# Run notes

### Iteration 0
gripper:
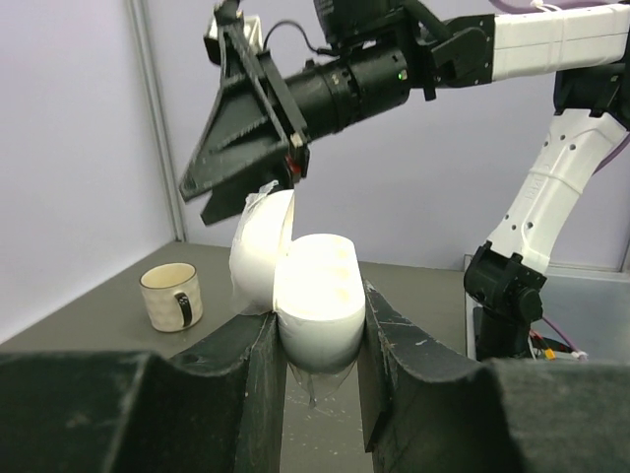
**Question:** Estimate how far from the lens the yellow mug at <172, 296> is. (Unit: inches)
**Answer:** 23.2 in

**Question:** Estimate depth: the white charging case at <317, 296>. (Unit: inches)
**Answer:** 4.1 in

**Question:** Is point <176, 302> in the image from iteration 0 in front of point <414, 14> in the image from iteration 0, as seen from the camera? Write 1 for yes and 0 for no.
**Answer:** 0

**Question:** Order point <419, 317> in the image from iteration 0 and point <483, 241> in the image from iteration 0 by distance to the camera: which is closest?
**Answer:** Point <419, 317> in the image from iteration 0


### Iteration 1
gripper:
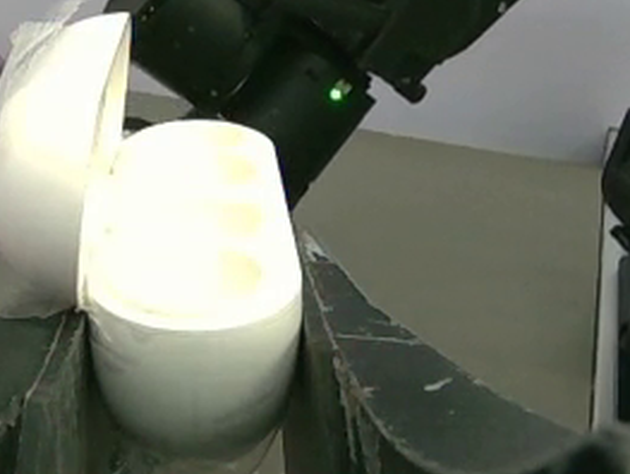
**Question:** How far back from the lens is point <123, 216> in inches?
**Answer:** 4.4 in

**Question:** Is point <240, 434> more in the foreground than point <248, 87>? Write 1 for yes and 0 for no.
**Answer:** 1


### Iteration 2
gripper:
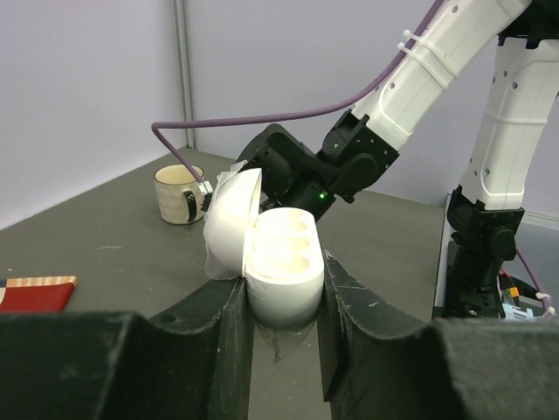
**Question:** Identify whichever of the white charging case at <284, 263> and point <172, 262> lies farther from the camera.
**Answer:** Point <172, 262>

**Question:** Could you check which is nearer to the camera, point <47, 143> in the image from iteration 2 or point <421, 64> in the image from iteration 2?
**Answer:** Point <421, 64> in the image from iteration 2

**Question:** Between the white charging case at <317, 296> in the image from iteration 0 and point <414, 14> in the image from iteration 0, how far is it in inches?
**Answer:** 11.2 in

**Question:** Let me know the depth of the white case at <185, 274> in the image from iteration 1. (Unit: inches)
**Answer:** 4.1 in

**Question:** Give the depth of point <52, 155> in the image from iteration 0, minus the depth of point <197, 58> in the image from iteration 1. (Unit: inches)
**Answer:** 13.3 in

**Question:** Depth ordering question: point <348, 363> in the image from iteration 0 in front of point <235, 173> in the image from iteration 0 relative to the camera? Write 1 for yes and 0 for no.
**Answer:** 1

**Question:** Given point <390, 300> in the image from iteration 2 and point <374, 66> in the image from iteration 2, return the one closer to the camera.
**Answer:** Point <390, 300> in the image from iteration 2

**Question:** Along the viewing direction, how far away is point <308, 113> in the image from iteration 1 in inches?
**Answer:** 15.5 in

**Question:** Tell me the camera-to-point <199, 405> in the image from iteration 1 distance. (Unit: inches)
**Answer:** 3.9 in

